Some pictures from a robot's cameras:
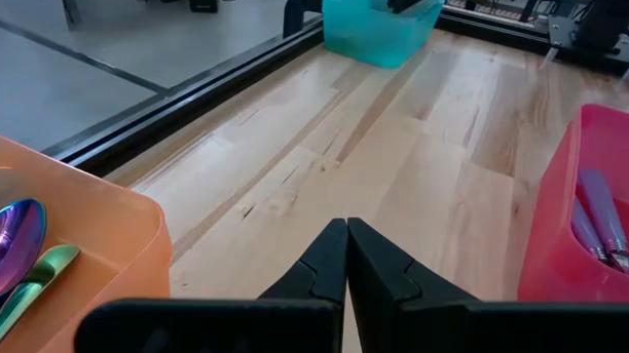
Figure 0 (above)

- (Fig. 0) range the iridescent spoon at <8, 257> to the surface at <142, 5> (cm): 385
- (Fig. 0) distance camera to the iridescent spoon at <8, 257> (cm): 17
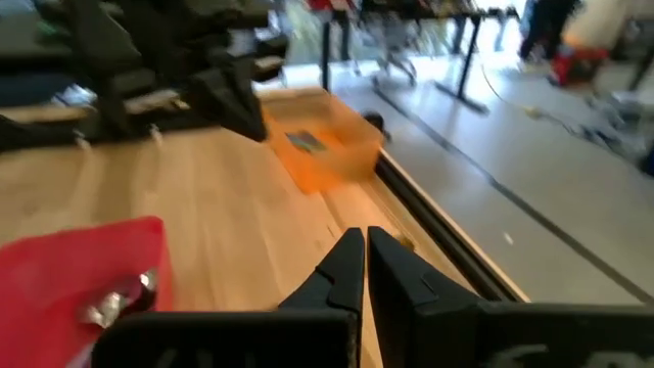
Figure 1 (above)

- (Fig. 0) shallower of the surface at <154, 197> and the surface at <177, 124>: surface at <154, 197>
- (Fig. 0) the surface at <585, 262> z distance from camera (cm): 14
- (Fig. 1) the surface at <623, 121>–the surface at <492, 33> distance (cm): 185
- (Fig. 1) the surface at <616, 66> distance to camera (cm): 395
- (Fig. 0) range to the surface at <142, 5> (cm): 325
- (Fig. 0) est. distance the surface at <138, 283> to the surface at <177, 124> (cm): 19
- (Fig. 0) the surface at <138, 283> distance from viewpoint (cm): 13
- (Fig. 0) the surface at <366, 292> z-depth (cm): 8
